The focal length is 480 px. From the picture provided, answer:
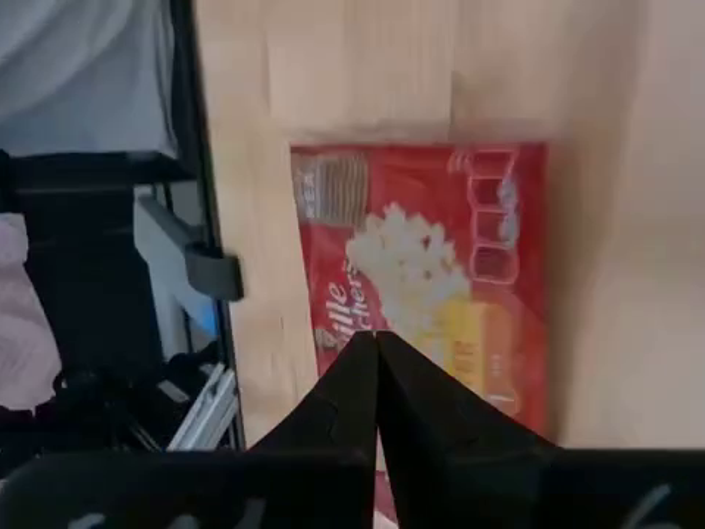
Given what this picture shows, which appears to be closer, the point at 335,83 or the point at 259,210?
the point at 335,83

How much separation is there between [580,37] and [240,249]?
0.208 metres

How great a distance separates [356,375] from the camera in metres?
0.080

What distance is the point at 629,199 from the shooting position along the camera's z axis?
0.485ft

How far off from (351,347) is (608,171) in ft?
0.351

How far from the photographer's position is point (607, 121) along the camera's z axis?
14.6cm

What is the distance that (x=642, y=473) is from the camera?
34 mm

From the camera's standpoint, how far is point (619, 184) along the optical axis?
0.149 m

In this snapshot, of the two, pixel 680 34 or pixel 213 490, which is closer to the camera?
pixel 213 490

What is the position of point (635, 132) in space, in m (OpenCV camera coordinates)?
(0.083, -0.039, 0.142)

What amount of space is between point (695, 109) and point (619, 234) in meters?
0.040

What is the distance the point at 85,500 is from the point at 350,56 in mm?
202

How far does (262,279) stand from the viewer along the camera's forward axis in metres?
0.281

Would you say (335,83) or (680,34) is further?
(335,83)

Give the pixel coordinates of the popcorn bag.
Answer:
[457, 279]

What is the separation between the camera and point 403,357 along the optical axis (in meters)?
0.089

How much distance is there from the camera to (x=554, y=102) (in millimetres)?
155

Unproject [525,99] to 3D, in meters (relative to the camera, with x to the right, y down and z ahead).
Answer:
(0.057, -0.055, 0.161)
